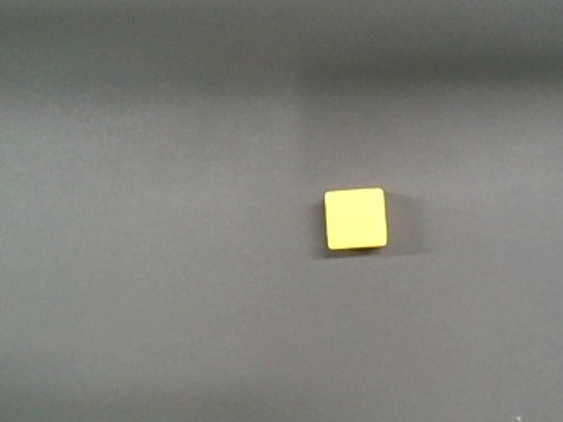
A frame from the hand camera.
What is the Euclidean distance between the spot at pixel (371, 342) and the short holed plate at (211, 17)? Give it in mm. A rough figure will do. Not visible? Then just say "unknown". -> unknown
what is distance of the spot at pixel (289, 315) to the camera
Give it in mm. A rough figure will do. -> 572
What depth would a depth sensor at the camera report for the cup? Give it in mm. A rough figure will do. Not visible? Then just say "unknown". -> unknown
